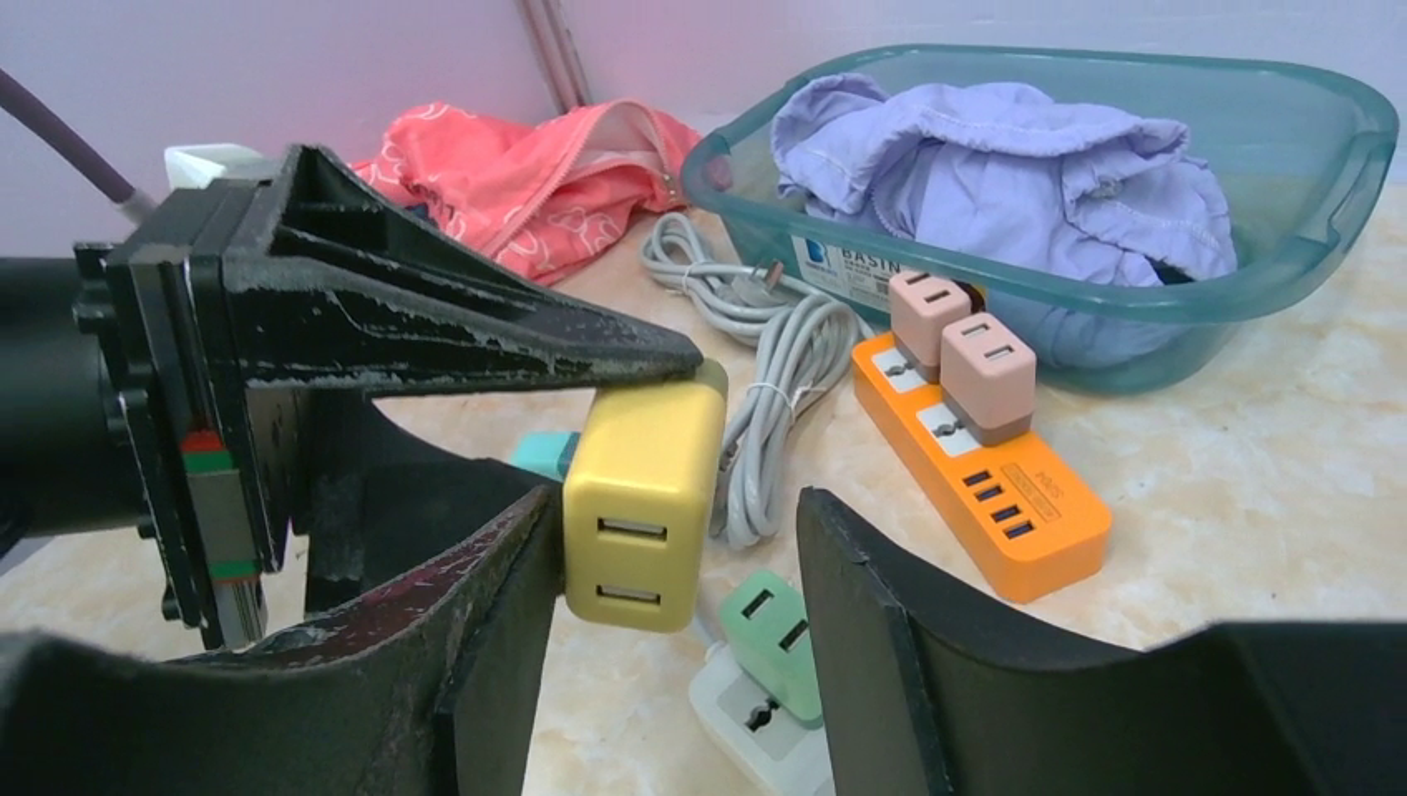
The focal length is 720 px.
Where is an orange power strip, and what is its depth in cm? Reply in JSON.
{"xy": [1022, 513], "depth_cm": 29.9}
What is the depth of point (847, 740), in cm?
10.5
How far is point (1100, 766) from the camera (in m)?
0.047
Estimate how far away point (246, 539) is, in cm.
12.6
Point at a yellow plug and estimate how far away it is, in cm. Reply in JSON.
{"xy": [637, 488], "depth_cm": 12.2}
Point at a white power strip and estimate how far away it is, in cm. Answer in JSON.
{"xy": [778, 753], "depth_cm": 25.3}
